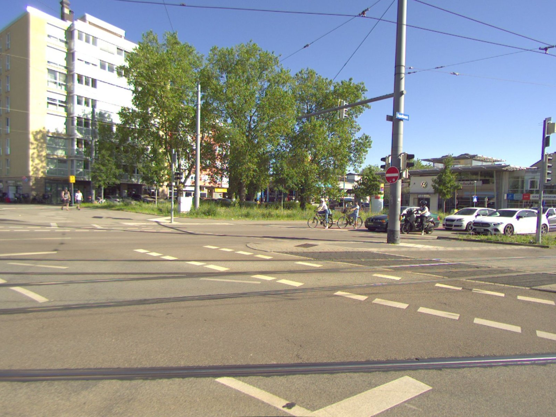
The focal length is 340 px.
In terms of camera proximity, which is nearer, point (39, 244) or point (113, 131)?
point (39, 244)

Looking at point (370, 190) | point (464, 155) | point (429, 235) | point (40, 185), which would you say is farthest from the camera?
point (464, 155)

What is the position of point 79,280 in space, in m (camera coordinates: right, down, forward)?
(-3.63, 1.26, 6.22)

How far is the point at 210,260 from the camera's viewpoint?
866 cm

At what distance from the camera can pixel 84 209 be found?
97.4 feet

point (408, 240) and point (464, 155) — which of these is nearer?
point (408, 240)

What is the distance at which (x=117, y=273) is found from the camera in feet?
22.5

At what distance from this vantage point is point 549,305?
18.2ft

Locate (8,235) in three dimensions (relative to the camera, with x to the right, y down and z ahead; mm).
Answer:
(-9761, 928, 12355)

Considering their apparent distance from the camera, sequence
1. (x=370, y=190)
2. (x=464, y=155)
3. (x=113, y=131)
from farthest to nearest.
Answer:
(x=464, y=155) → (x=113, y=131) → (x=370, y=190)

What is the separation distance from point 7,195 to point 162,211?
102ft

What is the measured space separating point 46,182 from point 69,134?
6721 millimetres

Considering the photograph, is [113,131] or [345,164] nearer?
[345,164]

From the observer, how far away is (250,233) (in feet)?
52.9

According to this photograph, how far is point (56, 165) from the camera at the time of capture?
4499 cm

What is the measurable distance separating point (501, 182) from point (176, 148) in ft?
159

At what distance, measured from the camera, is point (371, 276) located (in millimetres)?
7195

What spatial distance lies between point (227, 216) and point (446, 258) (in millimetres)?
19368

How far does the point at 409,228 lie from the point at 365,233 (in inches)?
86.5

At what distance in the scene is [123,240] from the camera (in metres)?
11.7

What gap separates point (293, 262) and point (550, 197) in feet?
180

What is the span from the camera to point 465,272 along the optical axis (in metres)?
8.15

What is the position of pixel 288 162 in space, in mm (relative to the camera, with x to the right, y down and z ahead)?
(1491, -6006, 46372)
